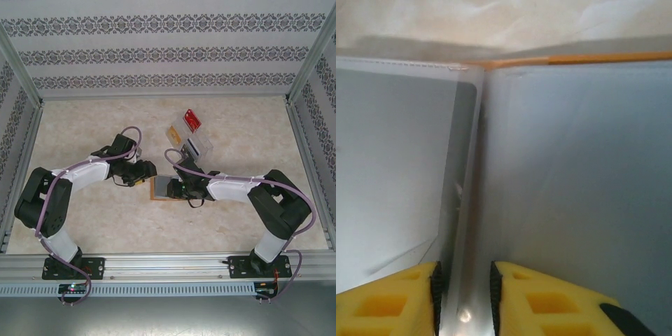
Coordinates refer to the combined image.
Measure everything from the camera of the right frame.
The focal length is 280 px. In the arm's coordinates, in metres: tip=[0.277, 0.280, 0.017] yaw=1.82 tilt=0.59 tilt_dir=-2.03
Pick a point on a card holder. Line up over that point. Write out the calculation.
Card holder: at (381, 174)
Spot straight below the gripper: (468, 273)
Offset right in the image ≈ -0.028 m
Offset up in the image ≈ 0.034 m
Image right, in the arm's axes = (cos(yaw), sin(yaw)) = (cos(1.82), sin(1.82)) = (-0.247, 0.969)
Image up, in the arm's axes = (-sin(yaw), cos(yaw)) = (-0.969, -0.247)
Move = offset right · image right + offset up · image up = -0.028 · (-0.247, 0.969) + 0.034 · (-0.969, -0.247) = (-0.026, -0.036) m
Goal = tip + move = (0.277, 0.280) + (-0.026, -0.036) = (0.251, 0.244) m
Length of the move = √((-0.026)² + (-0.036)²) = 0.044 m
Lined up to begin with (within 0.02 m)? 0.044 ≥ 0.02, so no
